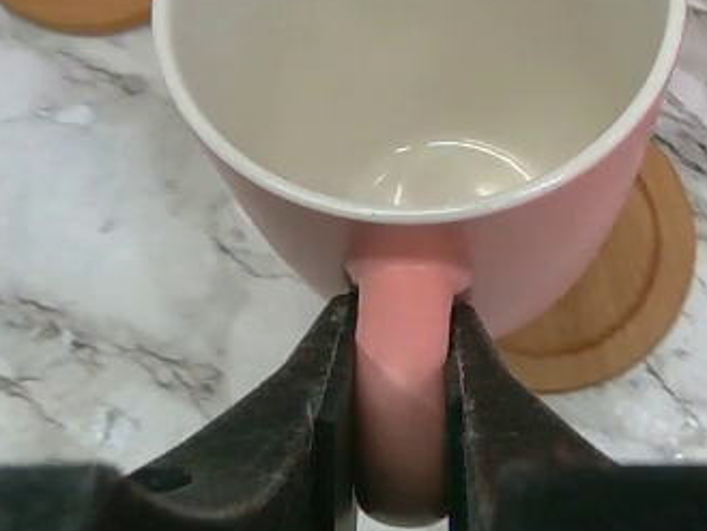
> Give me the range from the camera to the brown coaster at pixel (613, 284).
Roughly 23.9 centimeters from the viewpoint.
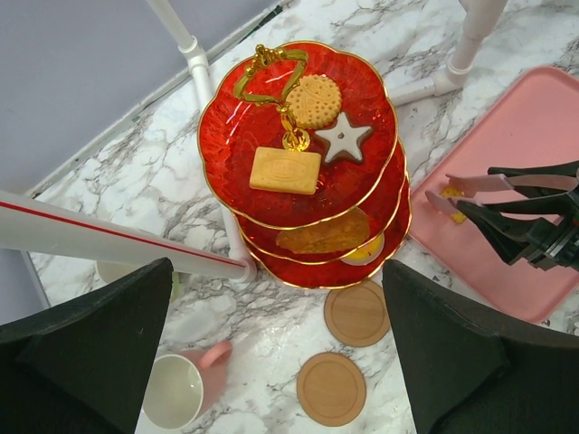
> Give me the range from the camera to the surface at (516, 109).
Roughly 48.7 centimeters from the viewpoint.
